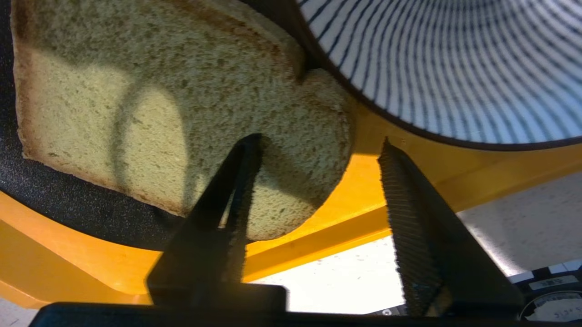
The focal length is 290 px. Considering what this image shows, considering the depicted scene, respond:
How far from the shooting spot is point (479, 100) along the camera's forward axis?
84 millimetres

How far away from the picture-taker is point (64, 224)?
172mm

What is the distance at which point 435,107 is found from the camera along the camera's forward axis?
3.18 inches

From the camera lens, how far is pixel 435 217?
0.272ft

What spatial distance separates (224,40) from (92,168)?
0.092m

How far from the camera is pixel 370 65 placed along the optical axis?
7.8 centimetres

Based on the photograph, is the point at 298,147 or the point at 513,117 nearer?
the point at 513,117

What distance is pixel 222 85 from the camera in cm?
10.9

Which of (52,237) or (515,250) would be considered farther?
(52,237)

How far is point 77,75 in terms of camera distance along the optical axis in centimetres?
11.5

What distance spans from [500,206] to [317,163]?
0.126 metres

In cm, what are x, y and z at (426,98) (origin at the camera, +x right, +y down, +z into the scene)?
(3.7, -1.8, 8.1)

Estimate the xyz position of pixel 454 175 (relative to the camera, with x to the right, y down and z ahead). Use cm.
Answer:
(8.7, 0.6, 15.7)

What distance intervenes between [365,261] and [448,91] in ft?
0.500

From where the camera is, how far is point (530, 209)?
171 millimetres

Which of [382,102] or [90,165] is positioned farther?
[90,165]

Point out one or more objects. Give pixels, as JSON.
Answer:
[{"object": "blue-striped white bowl", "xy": [455, 63]}]
